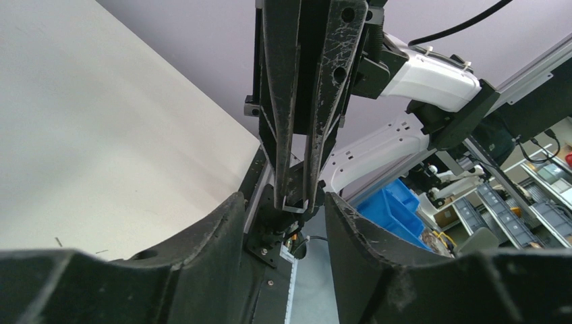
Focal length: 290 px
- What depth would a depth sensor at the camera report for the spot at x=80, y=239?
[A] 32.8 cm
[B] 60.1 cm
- [A] 32.8 cm
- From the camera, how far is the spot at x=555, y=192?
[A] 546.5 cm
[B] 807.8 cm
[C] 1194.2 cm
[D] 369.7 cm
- [D] 369.7 cm
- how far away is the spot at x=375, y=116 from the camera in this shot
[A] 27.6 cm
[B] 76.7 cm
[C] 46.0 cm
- [B] 76.7 cm
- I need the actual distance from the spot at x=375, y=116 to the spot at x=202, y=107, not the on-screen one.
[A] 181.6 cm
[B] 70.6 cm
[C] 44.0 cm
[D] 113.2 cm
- [C] 44.0 cm
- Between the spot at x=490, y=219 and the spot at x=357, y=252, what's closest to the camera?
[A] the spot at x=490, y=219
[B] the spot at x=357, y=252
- [B] the spot at x=357, y=252
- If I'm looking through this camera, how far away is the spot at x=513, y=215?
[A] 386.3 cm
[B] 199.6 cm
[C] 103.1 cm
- [A] 386.3 cm
